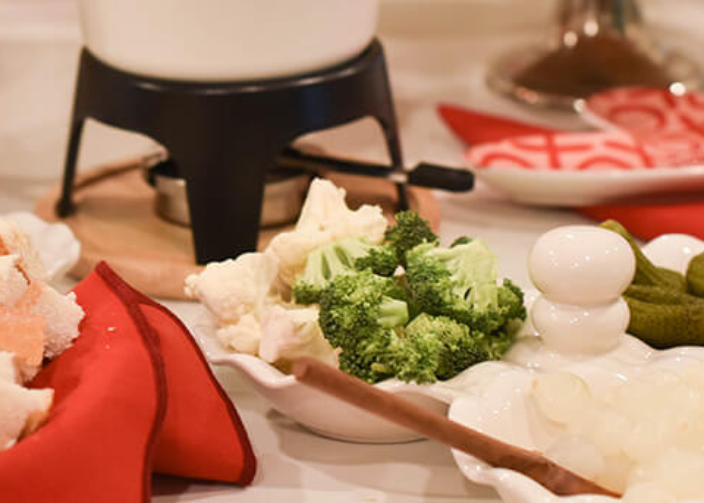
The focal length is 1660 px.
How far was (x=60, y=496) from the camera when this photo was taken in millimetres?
793

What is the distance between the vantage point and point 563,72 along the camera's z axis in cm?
159

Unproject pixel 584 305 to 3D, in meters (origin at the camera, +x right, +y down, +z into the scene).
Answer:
(0.13, 0.03, 0.93)

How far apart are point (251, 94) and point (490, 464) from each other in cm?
39

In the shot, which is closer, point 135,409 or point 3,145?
point 135,409

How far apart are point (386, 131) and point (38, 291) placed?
0.39 meters

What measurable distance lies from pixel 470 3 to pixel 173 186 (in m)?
0.77

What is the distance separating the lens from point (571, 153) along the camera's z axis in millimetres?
1299

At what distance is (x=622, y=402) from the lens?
2.71ft

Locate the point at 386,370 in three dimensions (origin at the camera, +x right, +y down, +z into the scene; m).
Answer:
(0.02, 0.06, 0.90)

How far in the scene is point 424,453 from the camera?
37.0 inches

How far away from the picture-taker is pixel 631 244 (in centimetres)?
97

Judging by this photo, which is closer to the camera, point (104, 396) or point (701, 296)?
point (104, 396)

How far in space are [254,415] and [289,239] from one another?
11 cm

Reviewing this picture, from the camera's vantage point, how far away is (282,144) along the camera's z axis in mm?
1110

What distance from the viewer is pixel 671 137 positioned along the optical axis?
1357 mm

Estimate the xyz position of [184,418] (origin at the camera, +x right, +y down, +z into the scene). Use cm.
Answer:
(-9, 9, 88)

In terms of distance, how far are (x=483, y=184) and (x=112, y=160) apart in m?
0.31

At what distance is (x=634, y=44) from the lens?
63.2 inches

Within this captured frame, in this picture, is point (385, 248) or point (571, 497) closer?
point (571, 497)

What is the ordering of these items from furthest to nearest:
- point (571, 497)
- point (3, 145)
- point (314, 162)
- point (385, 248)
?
1. point (3, 145)
2. point (314, 162)
3. point (385, 248)
4. point (571, 497)

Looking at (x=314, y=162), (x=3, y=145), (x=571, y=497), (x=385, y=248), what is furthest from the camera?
(x=3, y=145)

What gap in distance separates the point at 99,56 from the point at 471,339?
0.38 metres
